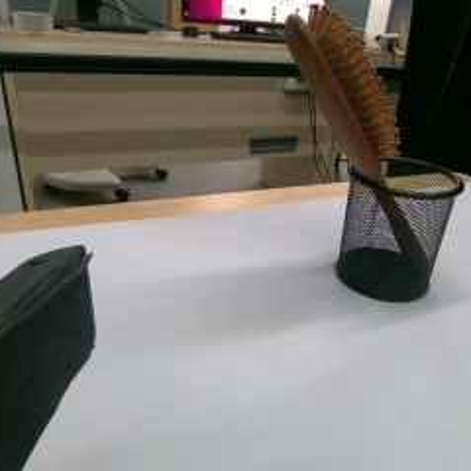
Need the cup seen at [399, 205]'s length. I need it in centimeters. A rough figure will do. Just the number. 13
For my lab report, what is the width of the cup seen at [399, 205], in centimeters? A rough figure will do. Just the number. 8
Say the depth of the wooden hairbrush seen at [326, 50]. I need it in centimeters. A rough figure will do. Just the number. 27
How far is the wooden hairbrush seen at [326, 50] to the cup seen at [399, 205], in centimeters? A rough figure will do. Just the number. 12
